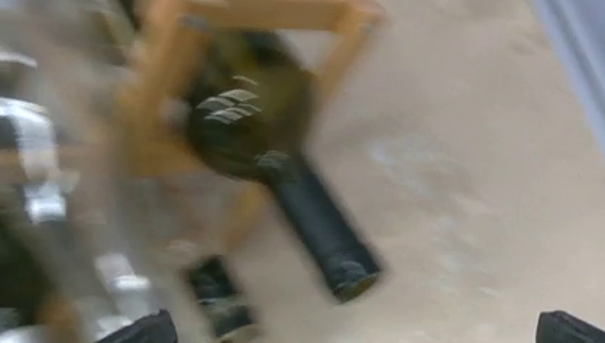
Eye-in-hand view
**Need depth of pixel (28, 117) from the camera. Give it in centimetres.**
24.5 centimetres.

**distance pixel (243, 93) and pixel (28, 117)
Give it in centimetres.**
8.7 centimetres.

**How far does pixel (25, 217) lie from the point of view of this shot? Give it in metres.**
0.246 metres.

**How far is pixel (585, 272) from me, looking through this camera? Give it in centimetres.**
41.2 centimetres.

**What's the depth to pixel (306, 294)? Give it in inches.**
17.9 inches.

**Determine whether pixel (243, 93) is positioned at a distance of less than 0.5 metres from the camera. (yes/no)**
Yes.

